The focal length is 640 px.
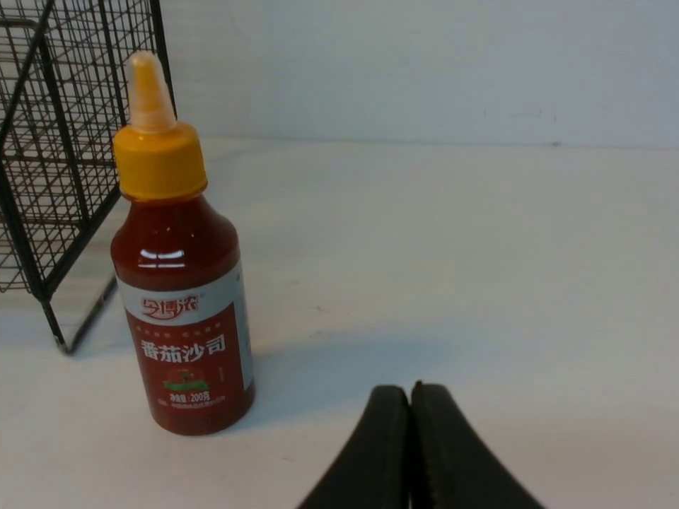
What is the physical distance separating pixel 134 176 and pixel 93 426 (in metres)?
0.14

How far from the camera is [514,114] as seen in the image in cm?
55.6

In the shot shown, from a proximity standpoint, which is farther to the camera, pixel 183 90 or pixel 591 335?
pixel 183 90

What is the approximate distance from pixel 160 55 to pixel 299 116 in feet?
0.41

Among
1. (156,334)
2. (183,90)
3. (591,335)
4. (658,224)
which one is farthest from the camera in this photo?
(183,90)

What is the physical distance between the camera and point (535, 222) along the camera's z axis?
46.5cm

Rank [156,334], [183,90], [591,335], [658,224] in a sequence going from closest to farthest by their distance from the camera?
[156,334]
[591,335]
[658,224]
[183,90]

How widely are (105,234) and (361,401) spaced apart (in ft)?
0.77

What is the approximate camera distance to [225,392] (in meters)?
0.30

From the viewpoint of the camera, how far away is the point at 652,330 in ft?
1.20

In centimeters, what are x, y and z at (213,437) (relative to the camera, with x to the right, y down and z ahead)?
(-6.0, 8.8, 31.3)

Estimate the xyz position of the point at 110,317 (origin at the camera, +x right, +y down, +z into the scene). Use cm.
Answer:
(-13.3, 3.7, 38.8)

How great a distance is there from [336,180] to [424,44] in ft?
0.44

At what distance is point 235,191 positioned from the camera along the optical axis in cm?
51.3

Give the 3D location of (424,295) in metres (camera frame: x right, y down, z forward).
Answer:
(0.053, 0.026, 0.398)

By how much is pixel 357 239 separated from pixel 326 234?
0.076 ft

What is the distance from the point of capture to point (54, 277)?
0.35 m

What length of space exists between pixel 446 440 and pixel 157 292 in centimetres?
19.2

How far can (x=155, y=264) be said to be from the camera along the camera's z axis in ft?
0.84

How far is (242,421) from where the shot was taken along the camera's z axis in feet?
1.05

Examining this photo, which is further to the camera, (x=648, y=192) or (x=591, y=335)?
(x=648, y=192)

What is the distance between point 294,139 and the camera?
0.59m

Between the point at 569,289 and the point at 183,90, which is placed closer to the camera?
the point at 569,289
